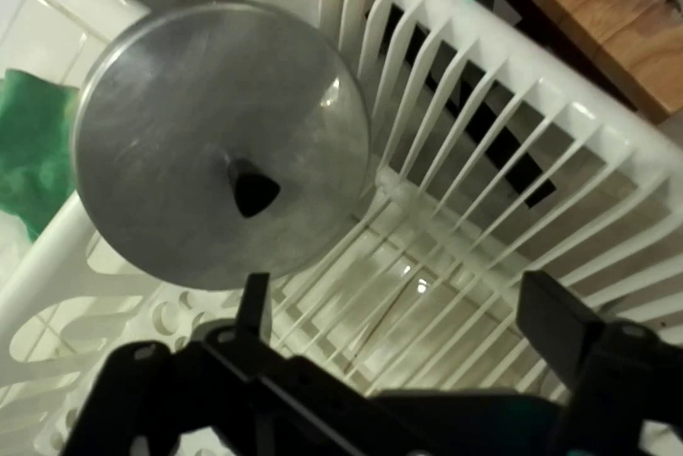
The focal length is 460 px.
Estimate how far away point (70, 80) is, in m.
0.41
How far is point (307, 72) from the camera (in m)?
0.23
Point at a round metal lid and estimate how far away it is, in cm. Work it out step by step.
Location: (222, 128)
Opposite edges: (75, 167), (367, 123)
Size in pixels = sqrt((367 - 75)^2 + (167 - 123)^2) = 295 px
Physical size ≈ 15.1 cm
Distance = focal length * physical size / size in pixels = 460 * 15.1 / 295 = 23.5 cm
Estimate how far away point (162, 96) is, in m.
0.21
